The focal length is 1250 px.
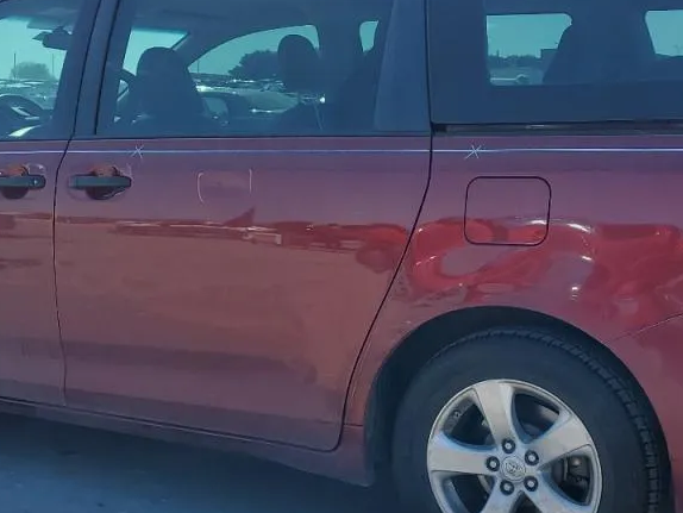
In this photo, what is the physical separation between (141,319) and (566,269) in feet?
4.85

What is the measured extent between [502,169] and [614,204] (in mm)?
344

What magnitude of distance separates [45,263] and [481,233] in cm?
161

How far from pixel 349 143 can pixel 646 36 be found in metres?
0.92

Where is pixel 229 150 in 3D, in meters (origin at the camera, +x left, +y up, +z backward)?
(0.36, 0.34, -3.99)

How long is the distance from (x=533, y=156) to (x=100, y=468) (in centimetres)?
224

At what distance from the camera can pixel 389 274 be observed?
3672mm

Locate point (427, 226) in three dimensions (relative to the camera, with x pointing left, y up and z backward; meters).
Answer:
(-0.25, 0.09, -3.61)

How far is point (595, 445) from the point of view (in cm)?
339

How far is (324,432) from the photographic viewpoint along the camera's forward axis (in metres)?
3.85

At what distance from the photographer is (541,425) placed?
357 centimetres

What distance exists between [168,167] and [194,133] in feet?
0.48

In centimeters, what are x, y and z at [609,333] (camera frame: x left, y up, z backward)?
(-72, -21, -336)

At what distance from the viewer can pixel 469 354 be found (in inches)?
140

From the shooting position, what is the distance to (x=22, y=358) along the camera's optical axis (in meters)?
4.43

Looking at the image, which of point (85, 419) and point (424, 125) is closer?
point (424, 125)

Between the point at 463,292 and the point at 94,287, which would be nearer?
the point at 463,292

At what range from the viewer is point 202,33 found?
4.21 metres

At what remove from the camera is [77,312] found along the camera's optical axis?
4.26 metres

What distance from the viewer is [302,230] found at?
380 centimetres
